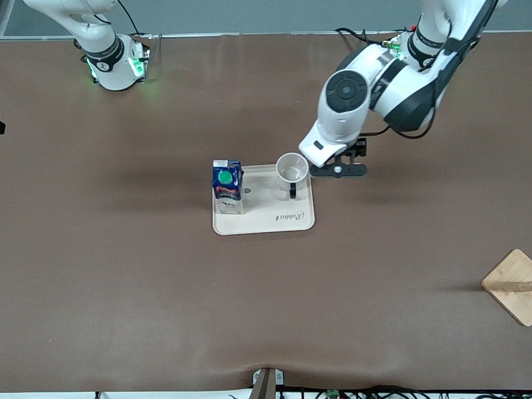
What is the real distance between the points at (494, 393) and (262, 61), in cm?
121.7
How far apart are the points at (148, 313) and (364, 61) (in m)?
0.84
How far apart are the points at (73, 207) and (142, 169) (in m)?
0.24
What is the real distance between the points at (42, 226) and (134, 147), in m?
0.37
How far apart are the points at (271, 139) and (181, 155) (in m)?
0.30
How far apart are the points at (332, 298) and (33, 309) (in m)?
0.84
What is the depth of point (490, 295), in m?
1.01
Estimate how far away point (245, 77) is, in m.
1.29
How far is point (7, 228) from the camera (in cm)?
111.3
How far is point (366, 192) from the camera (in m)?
1.13
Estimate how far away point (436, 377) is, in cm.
95.0
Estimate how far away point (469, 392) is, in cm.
93.7
